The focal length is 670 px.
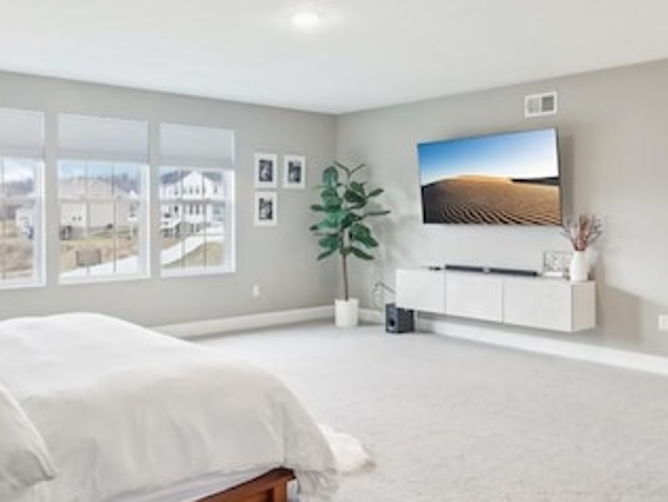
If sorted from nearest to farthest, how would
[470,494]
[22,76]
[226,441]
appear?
[226,441] < [470,494] < [22,76]

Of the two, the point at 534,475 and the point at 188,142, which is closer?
the point at 534,475

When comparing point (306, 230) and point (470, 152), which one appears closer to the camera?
point (470, 152)

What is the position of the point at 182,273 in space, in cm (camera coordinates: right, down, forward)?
(-156, 22, 669)

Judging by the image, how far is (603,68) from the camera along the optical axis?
5.82 meters

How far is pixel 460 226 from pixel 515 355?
1.42m

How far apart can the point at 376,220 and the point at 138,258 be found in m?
2.77

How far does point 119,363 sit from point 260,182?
4.67 metres

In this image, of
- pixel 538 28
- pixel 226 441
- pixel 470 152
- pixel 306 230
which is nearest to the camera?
pixel 226 441

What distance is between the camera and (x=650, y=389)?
5122 millimetres

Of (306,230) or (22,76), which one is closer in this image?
(22,76)

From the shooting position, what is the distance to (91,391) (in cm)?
241

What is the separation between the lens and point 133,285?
627 cm

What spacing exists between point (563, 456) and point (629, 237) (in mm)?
2720

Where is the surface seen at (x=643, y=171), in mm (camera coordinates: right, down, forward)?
(2504, -659, 5705)

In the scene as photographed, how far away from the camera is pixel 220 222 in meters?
7.11

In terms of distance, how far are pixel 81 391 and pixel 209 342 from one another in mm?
4006

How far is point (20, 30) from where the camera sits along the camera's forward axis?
4.11m

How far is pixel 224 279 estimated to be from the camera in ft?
23.1

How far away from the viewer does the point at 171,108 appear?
21.2ft

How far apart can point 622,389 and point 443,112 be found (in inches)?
126

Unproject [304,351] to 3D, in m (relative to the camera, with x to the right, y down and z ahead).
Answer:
(-0.29, 0.90, 6.12)

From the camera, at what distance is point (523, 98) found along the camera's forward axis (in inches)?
250
